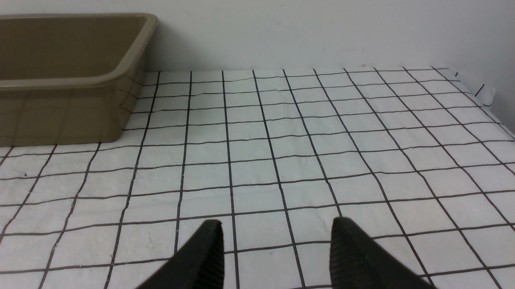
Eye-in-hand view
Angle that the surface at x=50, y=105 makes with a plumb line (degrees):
18
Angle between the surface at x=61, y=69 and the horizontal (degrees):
86
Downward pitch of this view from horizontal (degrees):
35
